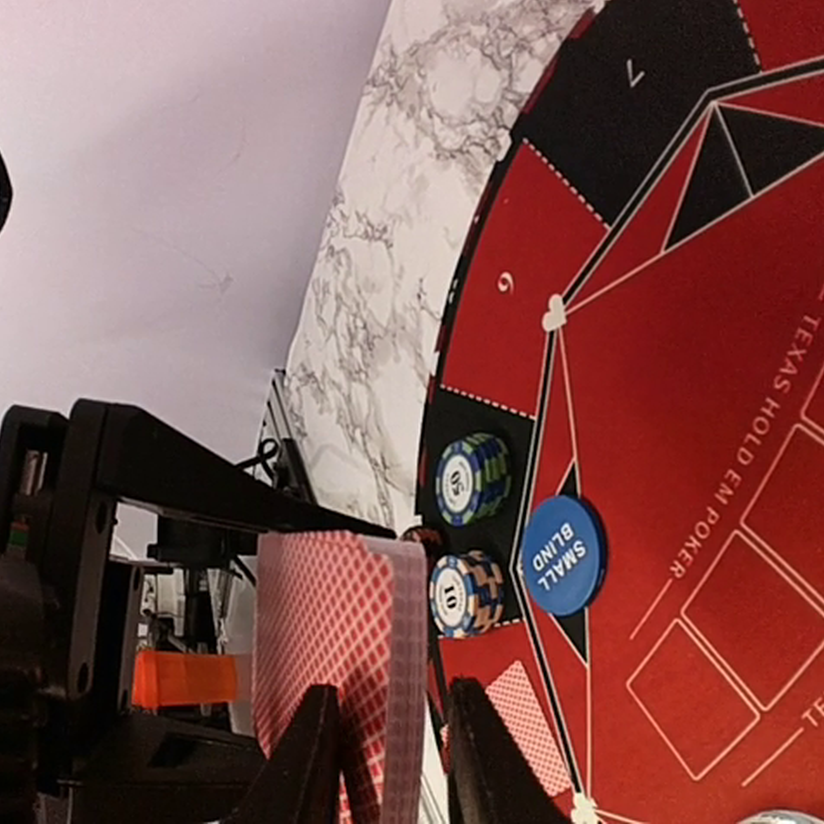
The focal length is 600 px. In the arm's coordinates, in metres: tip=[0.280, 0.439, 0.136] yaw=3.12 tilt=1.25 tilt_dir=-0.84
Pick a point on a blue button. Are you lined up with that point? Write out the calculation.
Blue button: at (565, 551)
Going straight down, the gripper lands at: (761, 630)
Error right in the image ≈ -0.084 m
Error up in the image ≈ 0.033 m
Image right, in the arm's axes = (cos(yaw), sin(yaw)) = (cos(3.12), sin(3.12)) = (-1.000, 0.022)
Image up, in the arm's axes = (-sin(yaw), cos(yaw)) = (-0.022, -1.000)
Move = error right · image right + error up · image up = -0.084 · (-1.000, 0.022) + 0.033 · (-0.022, -1.000) = (0.083, -0.035) m
New position = tip + move = (0.280, 0.439) + (0.083, -0.035) = (0.363, 0.404) m
Length of the move = √(0.083² + (-0.035)²) = 0.090 m
Lined up (within 0.02 m)? 0.090 ≥ 0.02, so no
